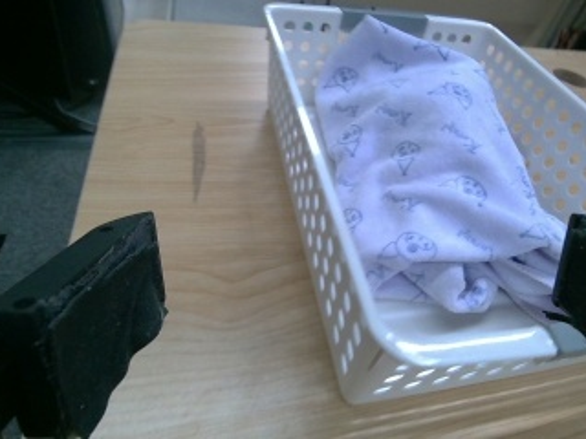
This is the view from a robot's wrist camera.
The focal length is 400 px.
* **the cloth at (x=423, y=172) z-depth:** 241 millimeters
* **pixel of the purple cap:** Can't see any purple cap
